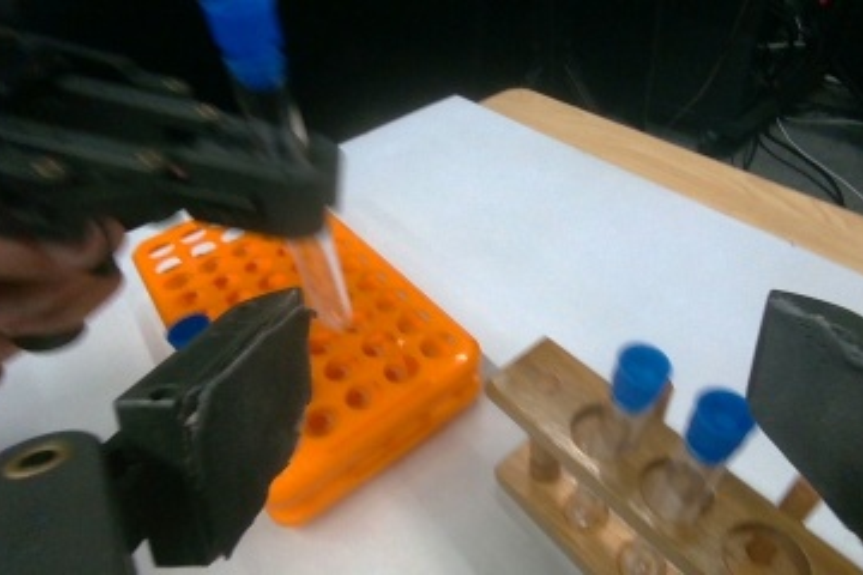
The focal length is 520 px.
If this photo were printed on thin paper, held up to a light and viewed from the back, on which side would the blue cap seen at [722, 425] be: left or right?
left
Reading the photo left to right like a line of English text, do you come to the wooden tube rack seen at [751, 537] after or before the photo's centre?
after
